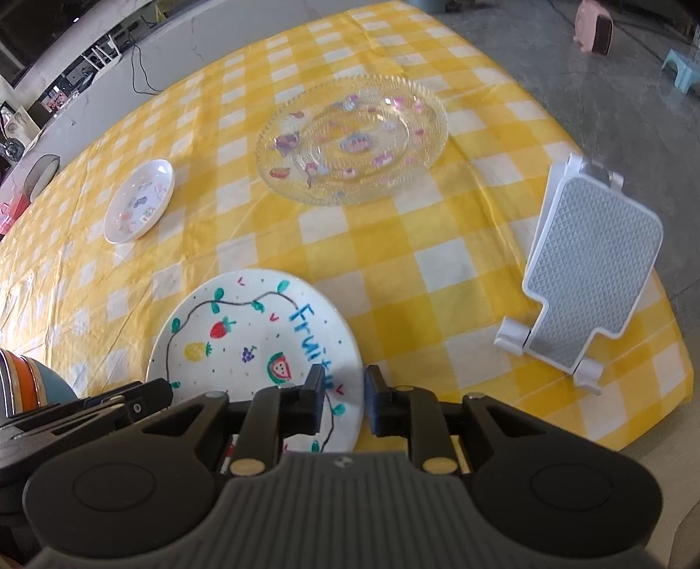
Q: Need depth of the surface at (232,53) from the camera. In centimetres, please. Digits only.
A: 35.2
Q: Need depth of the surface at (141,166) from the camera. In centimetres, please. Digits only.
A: 26.5
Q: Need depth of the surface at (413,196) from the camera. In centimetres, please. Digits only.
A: 19.4
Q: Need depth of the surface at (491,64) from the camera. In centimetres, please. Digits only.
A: 22.9
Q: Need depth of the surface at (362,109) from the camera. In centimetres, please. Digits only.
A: 23.1
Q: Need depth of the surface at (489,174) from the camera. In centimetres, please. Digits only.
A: 18.8
